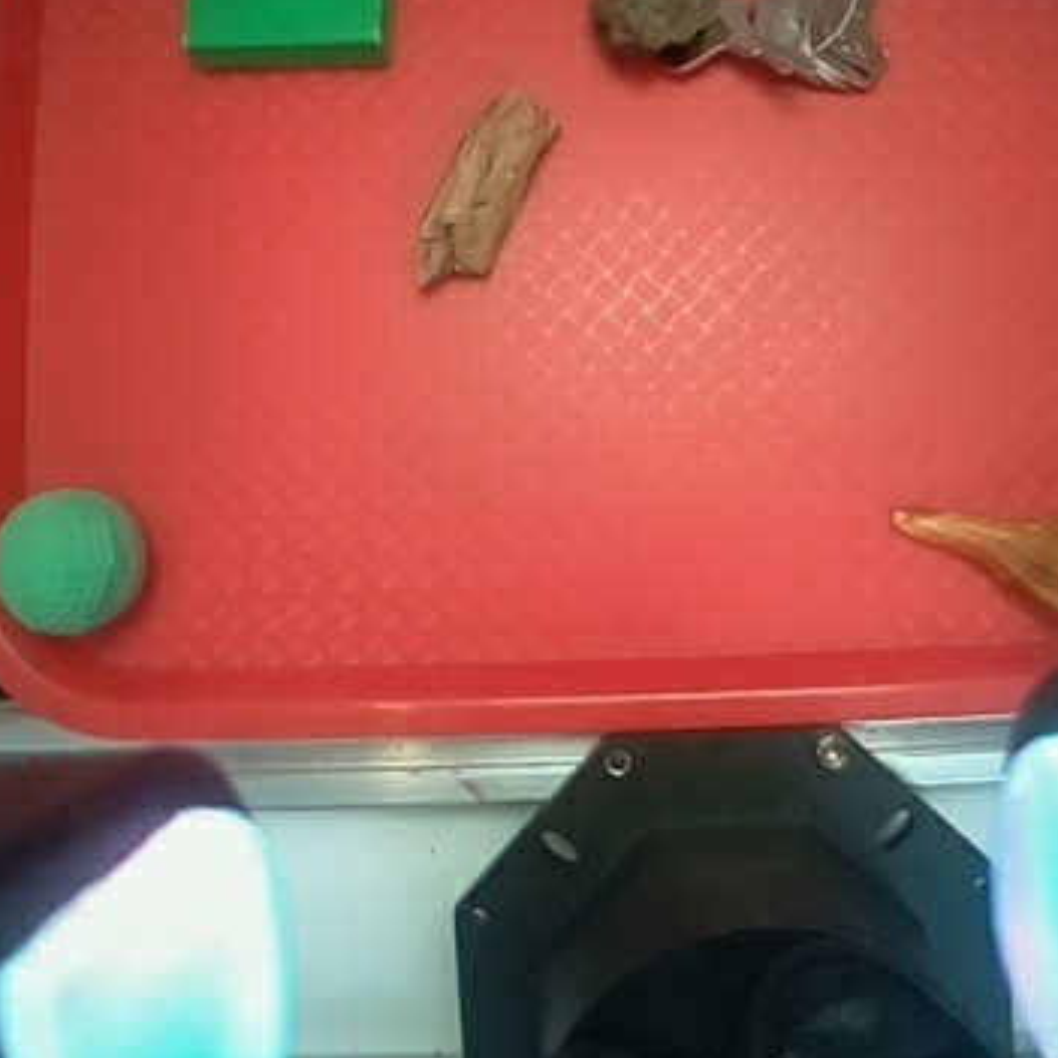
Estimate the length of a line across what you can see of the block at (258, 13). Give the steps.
Actual span ≈ 6.7 cm
Opposite edges: (185, 13), (390, 13)
Span in pixels = 390 - 185 = 205 px
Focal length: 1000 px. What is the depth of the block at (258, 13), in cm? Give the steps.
Distance from the camera = focal length · actual span / span in pixels = 1000 · 6.7 / 205 = 32.7 cm
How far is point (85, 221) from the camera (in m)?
0.311
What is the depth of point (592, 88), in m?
0.319
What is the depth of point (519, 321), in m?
0.312
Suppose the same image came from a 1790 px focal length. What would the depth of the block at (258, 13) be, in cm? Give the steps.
Distance from the camera = focal length · actual span / span in pixels = 1790 · 6.7 / 205 = 58.5 cm
